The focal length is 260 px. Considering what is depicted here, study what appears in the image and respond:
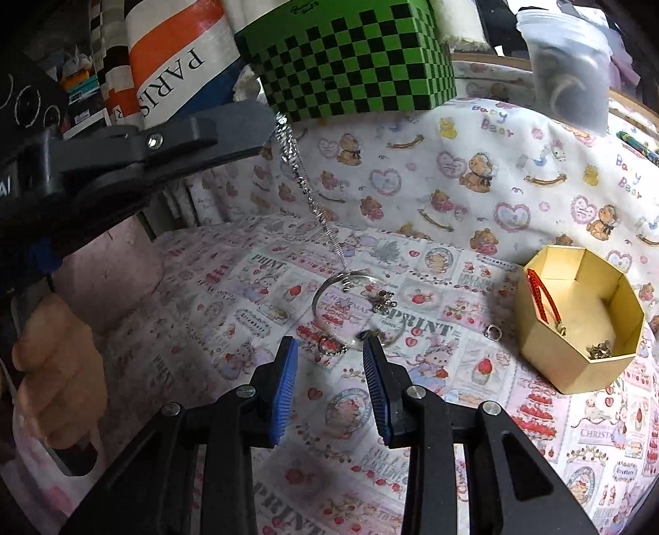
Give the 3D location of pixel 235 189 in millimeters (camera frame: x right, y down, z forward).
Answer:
(-161, -135, 402)

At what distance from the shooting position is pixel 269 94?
21.9 cm

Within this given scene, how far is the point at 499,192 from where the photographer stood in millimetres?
176

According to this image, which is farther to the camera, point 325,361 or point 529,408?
point 325,361

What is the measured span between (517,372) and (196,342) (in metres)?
0.27

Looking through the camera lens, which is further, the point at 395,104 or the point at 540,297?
the point at 395,104

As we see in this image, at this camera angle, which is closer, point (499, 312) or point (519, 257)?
point (499, 312)

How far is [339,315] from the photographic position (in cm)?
20.5

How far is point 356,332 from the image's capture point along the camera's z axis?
0.19m

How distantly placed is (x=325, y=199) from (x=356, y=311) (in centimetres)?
16.1

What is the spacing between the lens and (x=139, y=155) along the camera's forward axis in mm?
51

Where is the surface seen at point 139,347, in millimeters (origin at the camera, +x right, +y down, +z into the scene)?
(-217, 89, 220)

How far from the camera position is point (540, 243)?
173 millimetres

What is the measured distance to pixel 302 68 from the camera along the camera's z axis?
179mm

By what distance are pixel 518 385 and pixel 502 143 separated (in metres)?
0.18

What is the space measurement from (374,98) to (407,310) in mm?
176

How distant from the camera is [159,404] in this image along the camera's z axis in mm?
162

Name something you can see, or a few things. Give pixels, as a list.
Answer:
- ring (354, 309)
